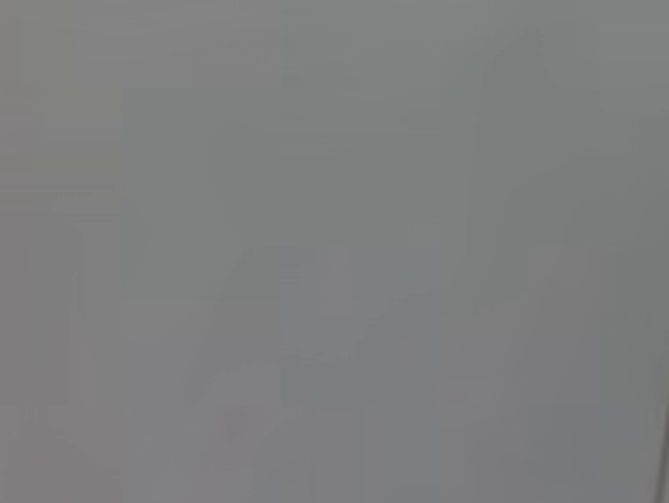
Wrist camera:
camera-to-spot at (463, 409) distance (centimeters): 48.2
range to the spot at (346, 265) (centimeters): 43.3
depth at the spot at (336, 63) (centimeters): 41.7
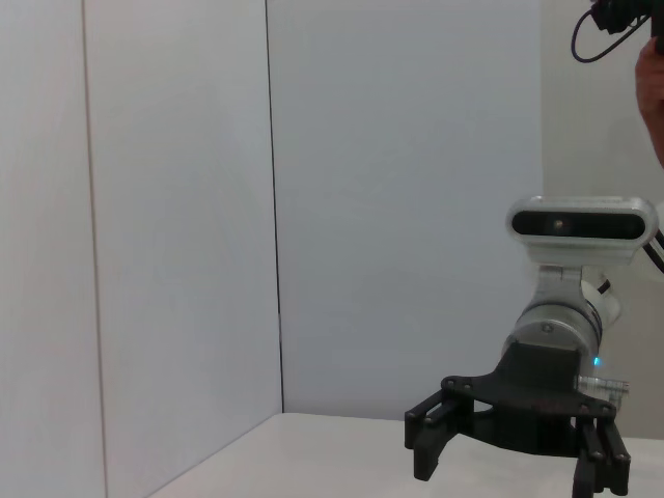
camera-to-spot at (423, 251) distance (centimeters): 87.7
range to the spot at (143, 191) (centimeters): 65.4
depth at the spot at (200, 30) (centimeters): 75.3
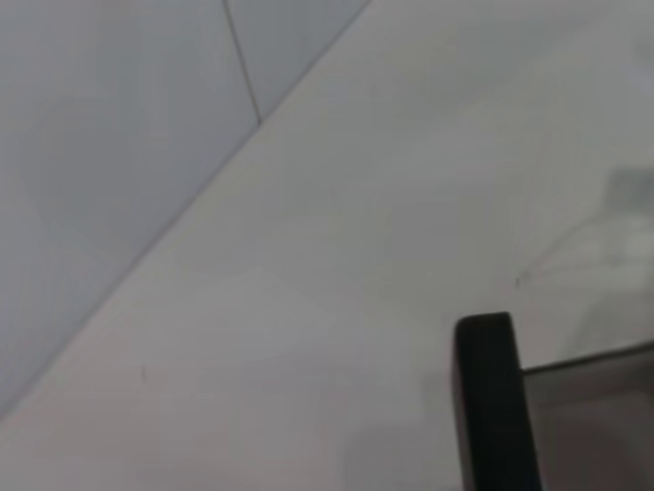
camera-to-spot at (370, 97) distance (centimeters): 61.2
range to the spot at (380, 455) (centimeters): 33.3
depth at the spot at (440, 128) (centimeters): 55.0
